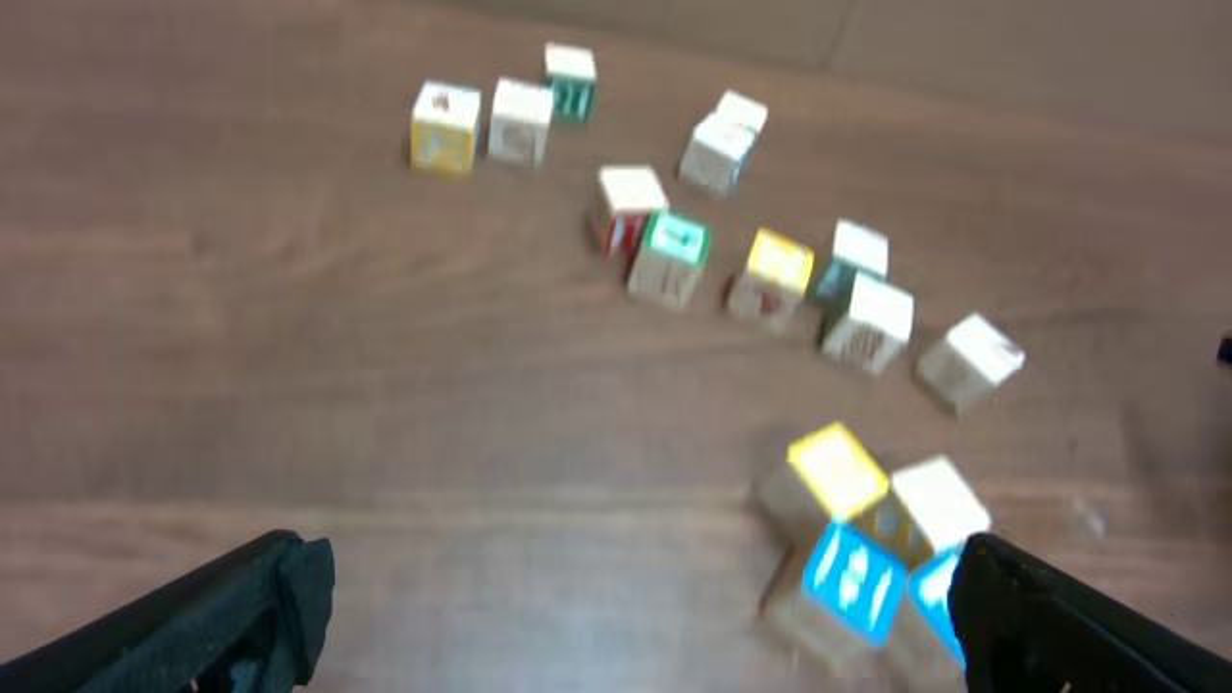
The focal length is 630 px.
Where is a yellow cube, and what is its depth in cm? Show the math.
Position in the image: (447, 106)
Endpoints: (438, 169), (450, 85)
Span in the image = √((450 − 438)² + (169 − 85)²) = 85 px
Actual span ≈ 4.4 cm
Distance = focal length × actual span / span in the image = 630 × 4.4 / 85 = 32.6 cm
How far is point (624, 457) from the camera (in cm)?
24.4
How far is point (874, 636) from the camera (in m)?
0.190
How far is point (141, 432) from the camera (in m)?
0.207
